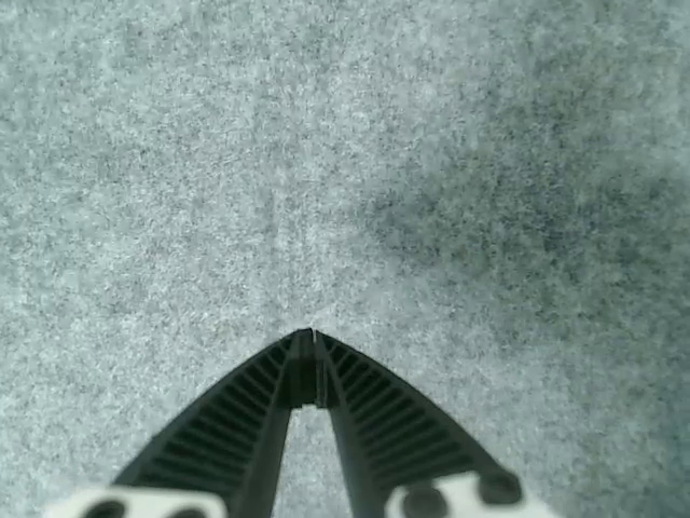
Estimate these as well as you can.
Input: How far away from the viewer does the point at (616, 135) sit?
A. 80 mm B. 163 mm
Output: B
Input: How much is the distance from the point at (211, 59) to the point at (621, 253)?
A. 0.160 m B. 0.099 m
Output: A
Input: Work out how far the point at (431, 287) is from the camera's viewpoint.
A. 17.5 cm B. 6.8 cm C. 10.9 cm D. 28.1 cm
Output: A
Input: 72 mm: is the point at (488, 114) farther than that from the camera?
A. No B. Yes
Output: B
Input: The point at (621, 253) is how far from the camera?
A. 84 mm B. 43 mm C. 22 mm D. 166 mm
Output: D
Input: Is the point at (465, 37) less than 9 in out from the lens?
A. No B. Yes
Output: B
